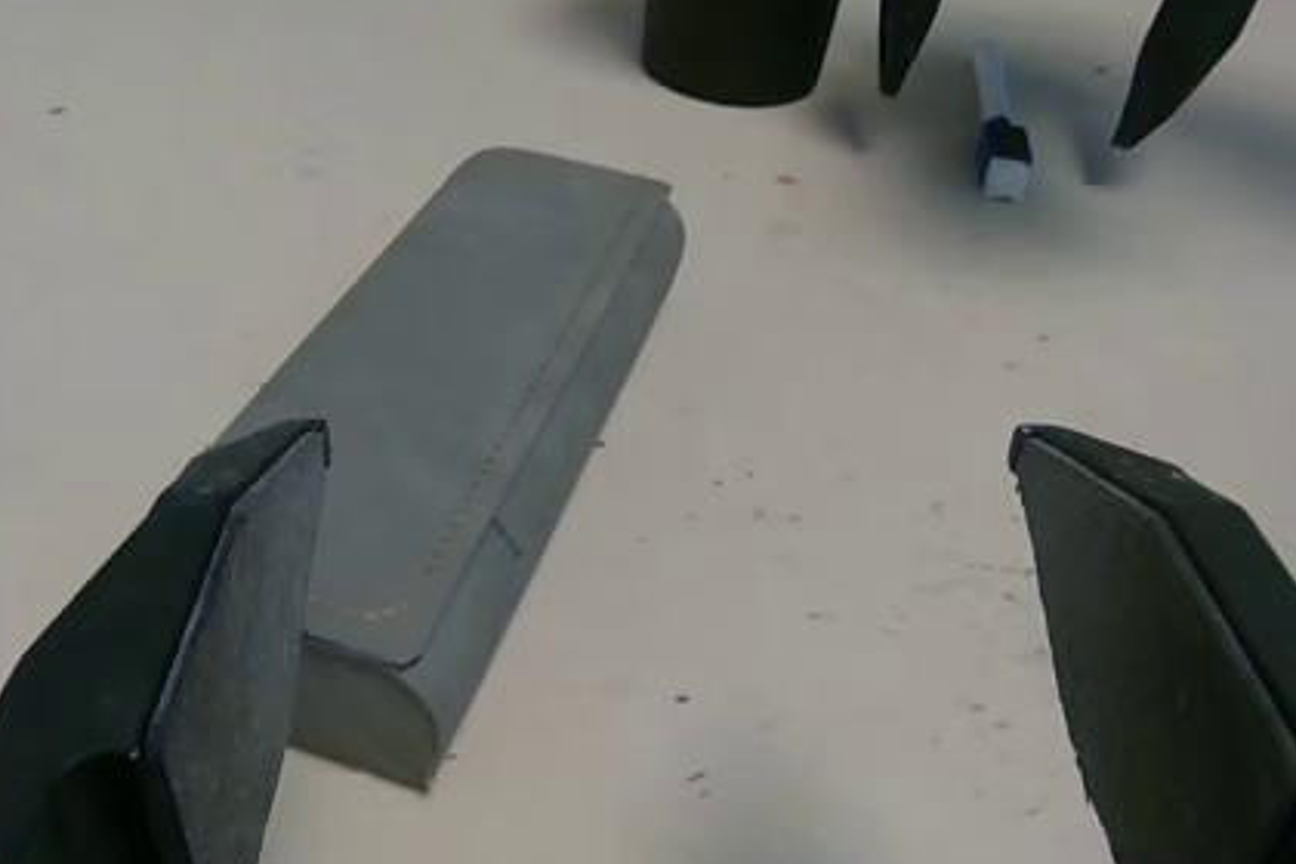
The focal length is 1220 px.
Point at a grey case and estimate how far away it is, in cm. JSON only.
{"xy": [464, 371], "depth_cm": 22.0}
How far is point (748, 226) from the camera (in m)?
0.326
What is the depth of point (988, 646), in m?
0.209
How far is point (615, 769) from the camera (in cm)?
18.3
